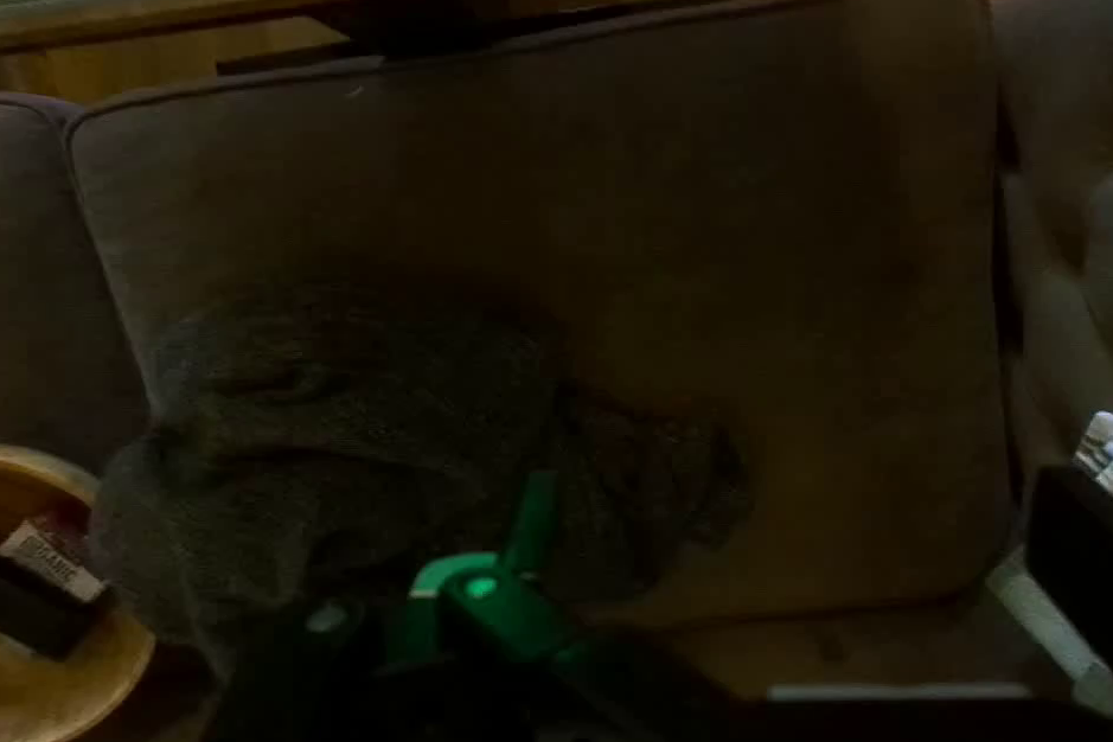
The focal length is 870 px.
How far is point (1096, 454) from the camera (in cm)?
63.2
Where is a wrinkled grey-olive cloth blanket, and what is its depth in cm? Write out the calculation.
Pixel: (357, 424)
Opposite edges: (92, 515), (617, 412)
Apparent size = √((617 − 92)² + (515 − 412)²) = 535 px
Real size ≈ 41.6 cm
Depth = focal length × real size / apparent size = 870 × 41.6 / 535 = 67.6 cm
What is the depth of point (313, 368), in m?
0.633
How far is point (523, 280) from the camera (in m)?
0.757
